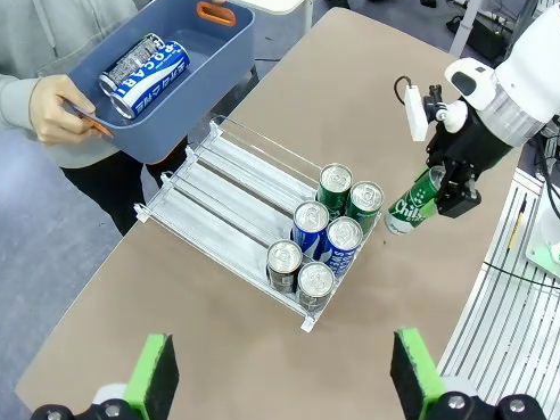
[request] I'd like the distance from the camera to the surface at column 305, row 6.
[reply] It's about 1.318 meters away.
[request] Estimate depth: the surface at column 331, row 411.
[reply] The camera is 0.598 meters from the surface at column 331, row 411.
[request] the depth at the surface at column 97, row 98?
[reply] Close to 0.594 meters.
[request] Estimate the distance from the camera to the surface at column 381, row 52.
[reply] The surface at column 381, row 52 sits about 0.946 meters away.
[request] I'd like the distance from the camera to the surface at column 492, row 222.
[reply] Approximately 0.743 meters.
